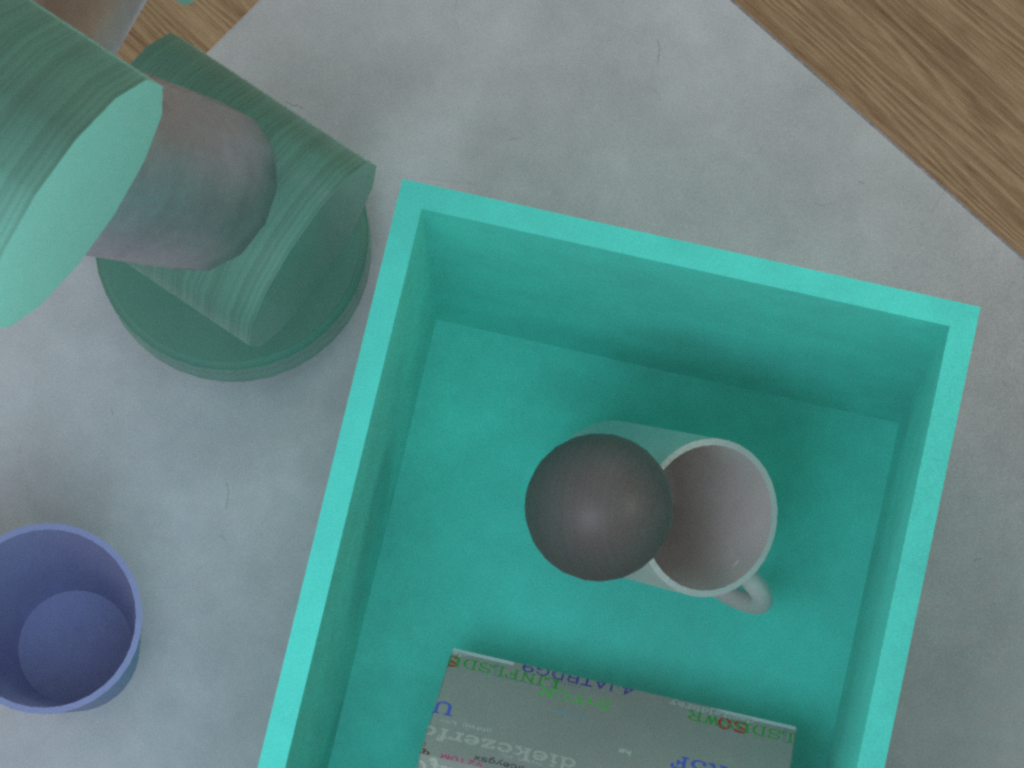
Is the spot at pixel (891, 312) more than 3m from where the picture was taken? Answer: no
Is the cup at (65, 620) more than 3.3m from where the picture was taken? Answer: no
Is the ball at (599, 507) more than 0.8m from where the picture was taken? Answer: yes
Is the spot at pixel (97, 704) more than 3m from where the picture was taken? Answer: no
